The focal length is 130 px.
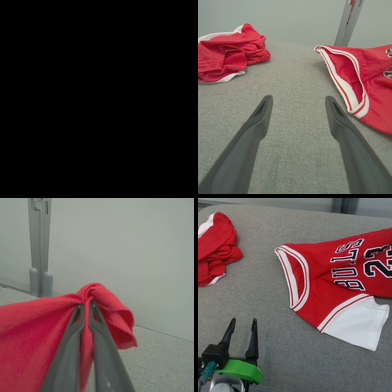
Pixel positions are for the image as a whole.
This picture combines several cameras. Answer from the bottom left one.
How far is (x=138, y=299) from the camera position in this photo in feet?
1.998

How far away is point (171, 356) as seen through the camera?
306mm

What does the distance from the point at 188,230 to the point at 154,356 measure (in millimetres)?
374

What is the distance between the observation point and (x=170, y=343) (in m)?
0.338

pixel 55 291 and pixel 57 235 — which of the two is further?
pixel 55 291

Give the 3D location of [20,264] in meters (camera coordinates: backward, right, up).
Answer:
(-0.542, -0.334, 0.132)

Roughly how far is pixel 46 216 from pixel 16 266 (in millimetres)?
270

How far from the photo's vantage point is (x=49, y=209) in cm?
39.8

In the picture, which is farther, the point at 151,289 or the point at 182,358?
the point at 151,289

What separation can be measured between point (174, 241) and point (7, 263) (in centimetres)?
64.5

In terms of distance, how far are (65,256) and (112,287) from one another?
0.754ft

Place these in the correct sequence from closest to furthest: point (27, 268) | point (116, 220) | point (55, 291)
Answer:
1. point (116, 220)
2. point (27, 268)
3. point (55, 291)

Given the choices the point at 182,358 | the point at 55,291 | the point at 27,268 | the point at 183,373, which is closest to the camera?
the point at 183,373

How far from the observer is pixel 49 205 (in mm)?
391

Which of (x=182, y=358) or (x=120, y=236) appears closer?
(x=182, y=358)

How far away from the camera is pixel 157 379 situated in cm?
25.4

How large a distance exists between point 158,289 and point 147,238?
0.722 ft

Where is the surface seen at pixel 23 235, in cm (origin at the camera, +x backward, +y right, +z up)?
(-45.6, -27.0, 22.0)

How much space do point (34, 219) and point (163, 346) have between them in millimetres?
527

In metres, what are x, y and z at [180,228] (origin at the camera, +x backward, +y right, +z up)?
(-0.412, 0.246, 0.196)

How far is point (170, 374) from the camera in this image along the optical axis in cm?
27.2

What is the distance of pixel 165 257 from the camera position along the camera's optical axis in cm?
47.5

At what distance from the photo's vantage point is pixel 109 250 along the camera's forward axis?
471mm
